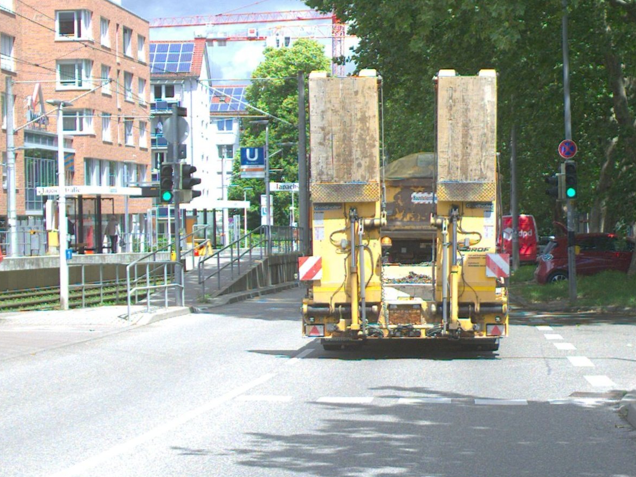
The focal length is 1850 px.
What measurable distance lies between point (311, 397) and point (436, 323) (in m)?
4.87

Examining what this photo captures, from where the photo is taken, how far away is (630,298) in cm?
3806

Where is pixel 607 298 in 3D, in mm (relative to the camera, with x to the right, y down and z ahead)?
(6140, 1266, 39064)

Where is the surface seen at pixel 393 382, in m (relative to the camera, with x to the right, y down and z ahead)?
(0.81, 1.54, 19.79)

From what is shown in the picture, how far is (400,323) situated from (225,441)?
344 inches

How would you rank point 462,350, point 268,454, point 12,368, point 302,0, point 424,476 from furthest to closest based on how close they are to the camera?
point 302,0 > point 462,350 > point 12,368 > point 268,454 > point 424,476

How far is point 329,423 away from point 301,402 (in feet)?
5.54

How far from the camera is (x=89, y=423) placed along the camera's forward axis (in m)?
15.2

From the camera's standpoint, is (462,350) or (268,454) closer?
(268,454)

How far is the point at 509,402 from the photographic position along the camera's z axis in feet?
56.9

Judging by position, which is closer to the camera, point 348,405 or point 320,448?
point 320,448

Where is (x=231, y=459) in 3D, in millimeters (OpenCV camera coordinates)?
(-598, 1514, 12749)

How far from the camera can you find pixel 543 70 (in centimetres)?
5408

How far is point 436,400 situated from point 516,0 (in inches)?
653

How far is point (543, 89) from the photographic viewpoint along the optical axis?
50.5 meters

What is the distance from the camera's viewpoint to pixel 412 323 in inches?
885

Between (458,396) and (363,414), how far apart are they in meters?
2.09

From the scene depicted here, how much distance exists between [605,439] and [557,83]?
36.6 metres

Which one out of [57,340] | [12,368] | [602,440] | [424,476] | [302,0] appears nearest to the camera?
[424,476]

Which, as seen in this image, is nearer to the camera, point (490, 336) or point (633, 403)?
point (633, 403)

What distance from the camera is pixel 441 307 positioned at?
22.2 meters

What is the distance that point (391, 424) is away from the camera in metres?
15.3

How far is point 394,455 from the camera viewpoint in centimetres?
1299
